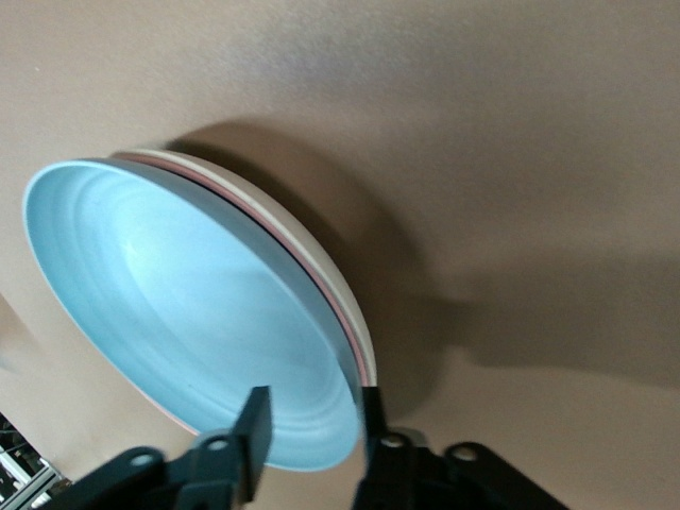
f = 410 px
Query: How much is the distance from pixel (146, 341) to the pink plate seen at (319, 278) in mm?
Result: 168
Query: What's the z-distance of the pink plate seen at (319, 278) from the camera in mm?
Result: 151
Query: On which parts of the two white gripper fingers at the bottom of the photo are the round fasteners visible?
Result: The fingers are black, not white; fasteners are at their joints
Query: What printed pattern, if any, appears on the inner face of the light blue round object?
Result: None; it is plain
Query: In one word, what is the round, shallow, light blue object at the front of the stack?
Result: Plate
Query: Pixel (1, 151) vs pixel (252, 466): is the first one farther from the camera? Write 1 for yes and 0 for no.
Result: 1
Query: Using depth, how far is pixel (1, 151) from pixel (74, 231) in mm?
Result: 133
